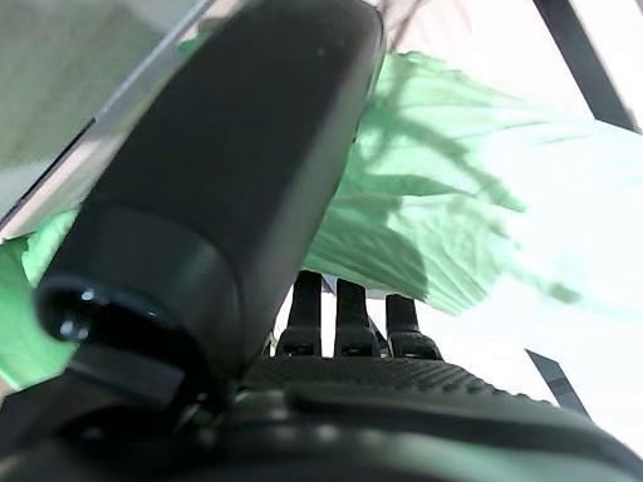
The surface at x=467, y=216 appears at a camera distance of 15.0cm.
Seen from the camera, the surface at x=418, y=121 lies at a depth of 15.2cm.
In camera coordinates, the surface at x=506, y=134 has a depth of 14.9cm.
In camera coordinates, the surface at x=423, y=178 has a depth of 15.3cm.
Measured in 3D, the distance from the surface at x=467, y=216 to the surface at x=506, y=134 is 3.5cm.
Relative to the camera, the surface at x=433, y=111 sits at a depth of 15.1cm.
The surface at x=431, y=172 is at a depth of 15.3cm.
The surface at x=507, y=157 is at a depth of 15.0cm.
